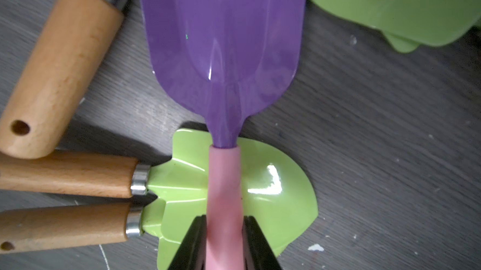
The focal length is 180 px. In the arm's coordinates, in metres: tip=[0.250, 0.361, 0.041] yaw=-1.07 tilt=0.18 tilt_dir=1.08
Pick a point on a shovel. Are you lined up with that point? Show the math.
Shovel: at (224, 7)
Where the gripper would land: (229, 224)
Offset right in the picture: about -0.004 m
Offset up in the picture: about 0.097 m
Picture right, in the arm's axes = (cos(yaw), sin(yaw)) = (cos(-1.07), sin(-1.07)) = (0.480, -0.877)
Picture up, in the arm's axes = (-sin(yaw), cos(yaw)) = (0.877, 0.480)
Move = offset right * picture right + offset up * picture up = -0.004 * (0.480, -0.877) + 0.097 * (0.877, 0.480) = (0.083, 0.050) m
New position = tip + move = (0.250, 0.361) + (0.083, 0.050) = (0.333, 0.411) m
Length of the move = sqrt(0.083^2 + 0.050^2) = 0.097 m
Lined up (within 0.02 m)? 0.097 >= 0.02, so no
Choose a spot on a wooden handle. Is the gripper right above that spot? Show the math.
Wooden handle: at (84, 21)
Where the gripper would land: (229, 224)
Offset right in the picture: about -0.060 m
Offset up in the picture: about 0.090 m
Picture right, in the arm's axes = (cos(yaw), sin(yaw)) = (cos(-1.07), sin(-1.07)) = (0.480, -0.877)
Picture up, in the arm's axes = (-sin(yaw), cos(yaw)) = (0.877, 0.480)
Move = offset right * picture right + offset up * picture up = -0.060 * (0.480, -0.877) + 0.090 * (0.877, 0.480) = (0.050, 0.096) m
New position = tip + move = (0.250, 0.361) + (0.050, 0.096) = (0.300, 0.457) m
Length of the move = sqrt(0.050^2 + 0.096^2) = 0.108 m
Lined up (within 0.02 m)? 0.108 >= 0.02, so no
